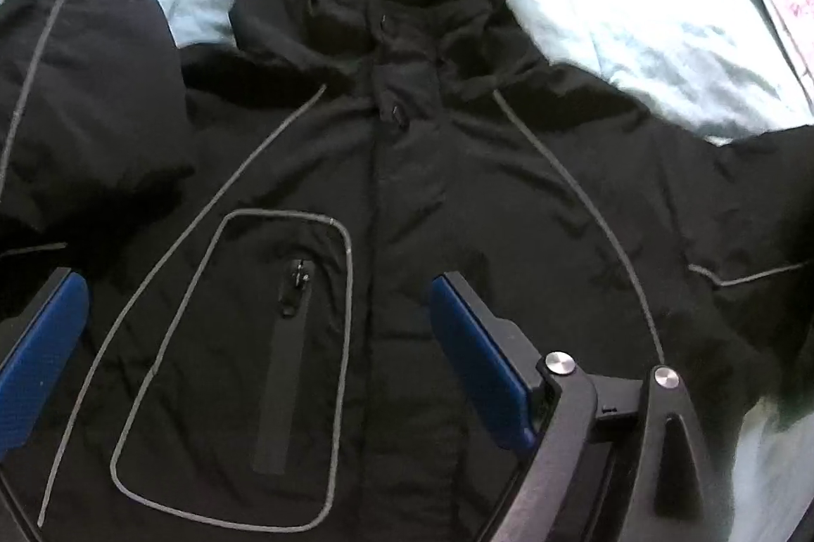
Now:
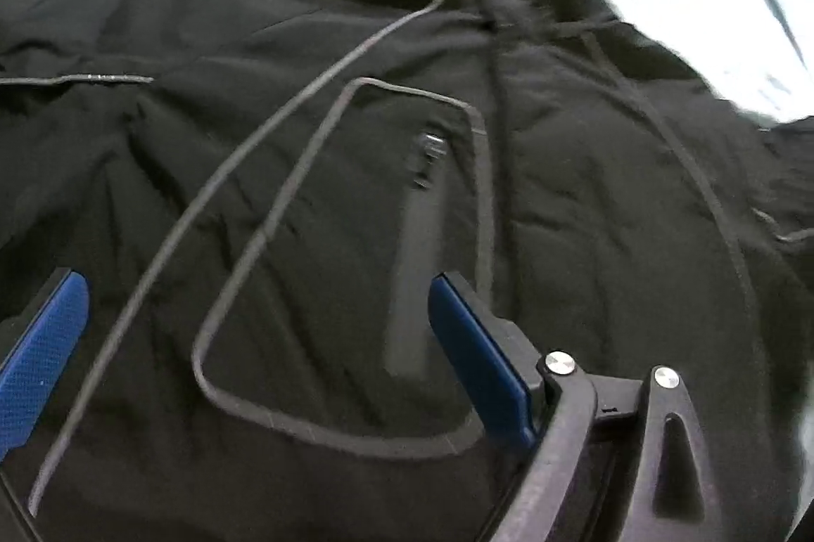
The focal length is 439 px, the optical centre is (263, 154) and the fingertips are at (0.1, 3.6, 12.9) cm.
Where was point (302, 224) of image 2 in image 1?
[184, 358]
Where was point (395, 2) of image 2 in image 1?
[279, 100]
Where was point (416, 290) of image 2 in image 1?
[277, 405]
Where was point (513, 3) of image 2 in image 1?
[409, 72]
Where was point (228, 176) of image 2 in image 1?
[122, 324]
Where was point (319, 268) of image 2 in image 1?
[197, 394]
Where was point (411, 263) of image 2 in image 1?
[275, 383]
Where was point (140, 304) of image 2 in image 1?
[74, 424]
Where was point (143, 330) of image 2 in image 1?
[79, 442]
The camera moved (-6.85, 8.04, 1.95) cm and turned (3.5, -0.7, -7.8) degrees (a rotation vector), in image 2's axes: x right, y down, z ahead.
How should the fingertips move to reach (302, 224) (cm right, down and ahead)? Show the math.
In image 1: (184, 358)
Lens distortion: too large to triangulate
Estimated depth ≈ 17.5 cm
Right of the camera = (x − centre x) × depth ÷ focal length = (302 − 263) × 17.5 ÷ 439 = 1.6 cm
Down from the camera = (y − centre y) × depth ÷ focal length = (224 − 154) × 17.5 ÷ 439 = 2.8 cm
Offset = (right, down, depth) − fingertips = (1.6, 2.8, 17.5) − (0.1, 3.6, 12.9) = (1.5, -0.8, 4.6) cm
Would closing now pinch that exact spot? no
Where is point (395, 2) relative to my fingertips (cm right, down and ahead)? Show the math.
In image 1: (279, 100)
Lens distortion: too large to triangulate
Estimated depth ≈ 25.7 cm
Right of the camera ≈ 8.4 cm
Down from the camera ≈ -9.6 cm
Offset = (right, down, depth) − fingertips = (8.4, -9.6, 25.7) − (0.1, 3.6, 12.9) = (8.3, -13.2, 12.8) cm
Would closing now pinch that exact spot? no
